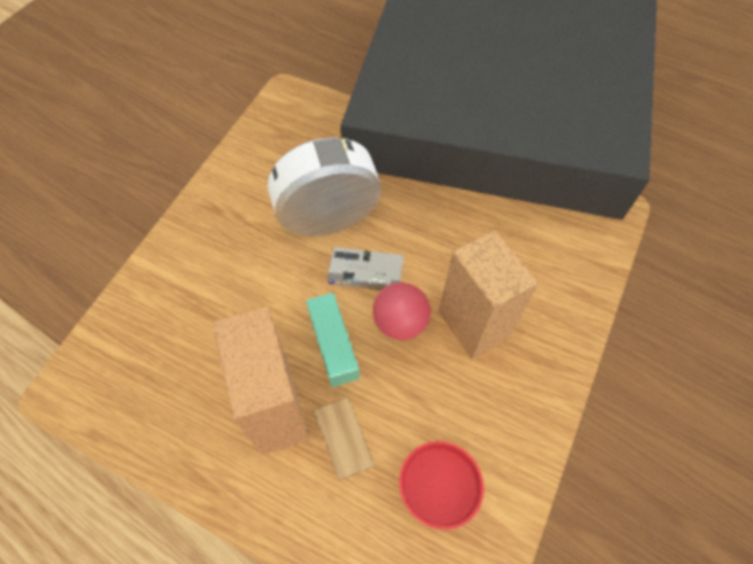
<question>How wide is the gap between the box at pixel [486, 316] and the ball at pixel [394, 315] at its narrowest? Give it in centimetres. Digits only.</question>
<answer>0.9</answer>
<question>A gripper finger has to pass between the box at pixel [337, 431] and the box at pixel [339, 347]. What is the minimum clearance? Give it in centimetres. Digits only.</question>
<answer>1.2</answer>
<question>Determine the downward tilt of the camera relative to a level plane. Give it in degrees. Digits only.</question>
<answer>62</answer>
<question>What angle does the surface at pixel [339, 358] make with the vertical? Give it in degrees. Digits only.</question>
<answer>90</answer>
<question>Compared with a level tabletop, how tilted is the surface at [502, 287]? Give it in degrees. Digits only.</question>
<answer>0</answer>
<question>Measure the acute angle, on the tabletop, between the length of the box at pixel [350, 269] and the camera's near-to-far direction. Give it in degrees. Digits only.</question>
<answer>83</answer>
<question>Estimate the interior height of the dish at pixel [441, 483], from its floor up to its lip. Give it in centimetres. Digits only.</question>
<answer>0.8</answer>
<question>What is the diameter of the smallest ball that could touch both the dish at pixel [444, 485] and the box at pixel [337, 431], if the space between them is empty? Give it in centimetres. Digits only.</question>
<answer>1.7</answer>
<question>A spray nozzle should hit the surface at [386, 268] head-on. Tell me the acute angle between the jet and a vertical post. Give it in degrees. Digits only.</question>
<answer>0</answer>
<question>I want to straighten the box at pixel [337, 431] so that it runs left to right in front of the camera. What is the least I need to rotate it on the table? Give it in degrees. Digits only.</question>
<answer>67</answer>
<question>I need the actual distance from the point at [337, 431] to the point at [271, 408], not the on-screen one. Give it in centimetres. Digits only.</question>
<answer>9.4</answer>
